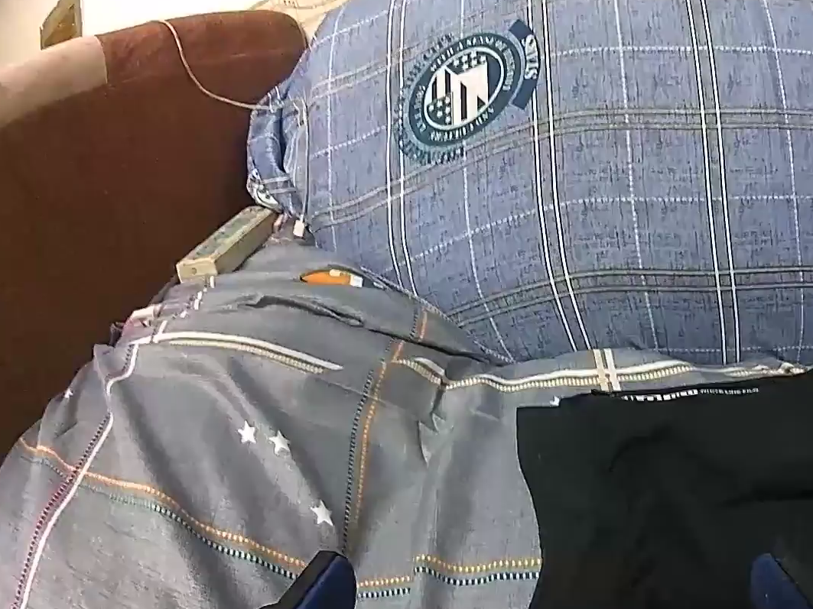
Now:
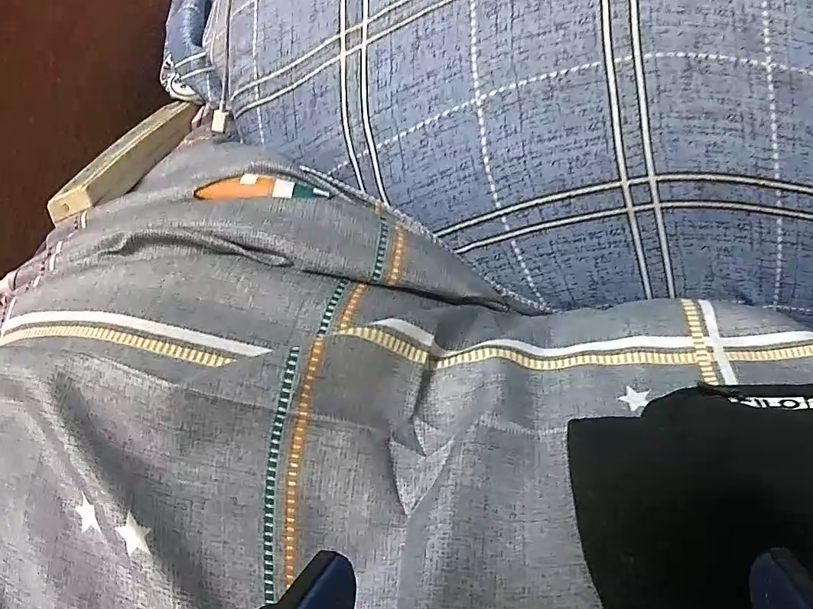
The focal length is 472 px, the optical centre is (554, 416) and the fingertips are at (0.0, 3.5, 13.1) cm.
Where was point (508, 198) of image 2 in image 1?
[487, 292]
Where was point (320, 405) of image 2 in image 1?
[383, 396]
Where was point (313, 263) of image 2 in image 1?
[376, 325]
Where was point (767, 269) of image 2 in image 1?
[644, 325]
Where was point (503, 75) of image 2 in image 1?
[483, 219]
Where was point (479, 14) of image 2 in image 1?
[469, 181]
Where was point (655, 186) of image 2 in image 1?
[569, 281]
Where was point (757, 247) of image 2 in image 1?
[635, 311]
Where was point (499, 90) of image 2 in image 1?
[480, 228]
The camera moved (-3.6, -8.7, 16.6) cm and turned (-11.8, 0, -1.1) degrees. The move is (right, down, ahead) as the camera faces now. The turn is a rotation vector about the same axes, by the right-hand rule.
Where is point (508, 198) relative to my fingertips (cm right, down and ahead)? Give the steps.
Match in image 1: (487, 292)
Lens distortion: large, but it mostly cancels out here
With the camera's turn undone = (487, 292) rotated by (11.8, 0, 1.1) degrees = (485, 179)
Disparity in x = 485 - 508 = -23 px
Pixels from centre = 485 - 554 = -69 px
Depth = (focal length * move right - pixels from centre * move ahead) / disparity = (472 * (-3.6) - (-69) * 16.6) / (-23) = (-1699.2 - (-1145.4)) / (-23) = -553.8 / (-23) = 24.1 cm
Right of the camera: about -2.5 cm
Down from the camera: about -12.1 cm
Offset = (right, down, depth) - fingertips = (-2.5, -12.1, 24.1) - (0.0, 3.5, 13.1) = (-2.5, -15.6, 11.0) cm
Between the fingers? no
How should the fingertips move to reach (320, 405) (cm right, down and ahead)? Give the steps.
Match in image 1: (383, 396)
Lens distortion: large, but it mostly cancels out here
With the camera's turn undone = (383, 396) rotated by (11.8, 0, 1.1) degrees = (379, 293)
Disparity in y = 293 - 405 = -112 px
Pixels from centre = 293 - 416 = -123 px
Depth = (focal length * move down - pixels from centre * move ahead) / disparity = (472 * (-8.7) - (-123) * 16.6) / (-112) = (-4106.4 - (-2041.8)) / (-112) = -2064.6 / (-112) = 18.4 cm
Right of the camera: about -9.9 cm
Down from the camera: about -0.5 cm
Offset = (right, down, depth) - fingertips = (-9.9, -0.5, 18.4) - (0.0, 3.5, 13.1) = (-9.9, -4.0, 5.3) cm
Between the fingers? no
